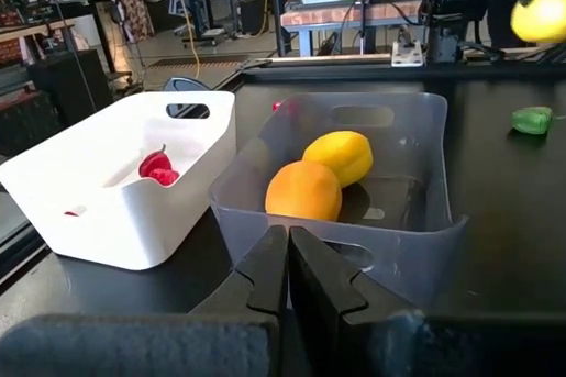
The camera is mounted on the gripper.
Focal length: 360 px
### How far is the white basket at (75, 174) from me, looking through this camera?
348 mm

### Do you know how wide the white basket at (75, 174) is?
192 mm

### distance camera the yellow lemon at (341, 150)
304 mm

